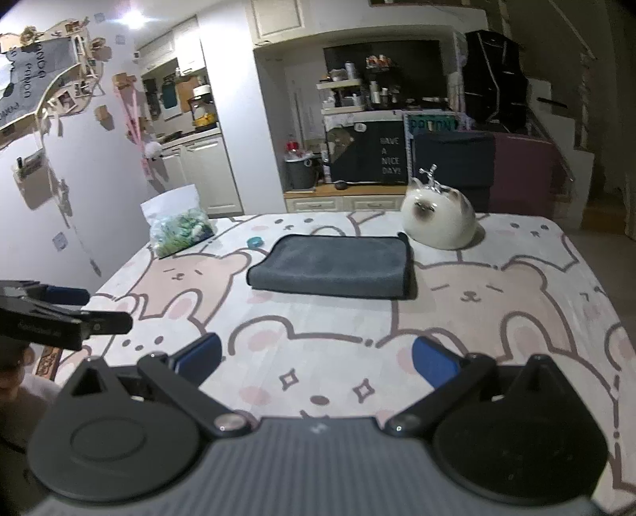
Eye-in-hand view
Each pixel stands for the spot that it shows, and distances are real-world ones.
What's the as-the-crow-flies distance from the point at x=170, y=131 to the point at x=153, y=75?
Answer: Around 0.72 meters.
What's the as-the-crow-flies distance from the point at x=266, y=174 to the point at x=182, y=286?
Answer: Around 1.93 meters.
What's the as-the-crow-flies distance from the point at x=272, y=184 to the point at x=218, y=493?
Answer: Around 2.51 meters.
what is distance of the point at x=182, y=286 to the camera
Answer: 0.62 meters from the camera.
What is the depth separation between the point at x=419, y=33 and the point at x=170, y=131, the farther of the two?
Answer: I'd say 1.19 meters.
Which one's nearer, the point at x=218, y=493 or the point at x=266, y=174?
Answer: The point at x=218, y=493, by the look of it.
Give me the range from the camera to the point at x=272, y=184.
Answer: Close to 2.40 meters.
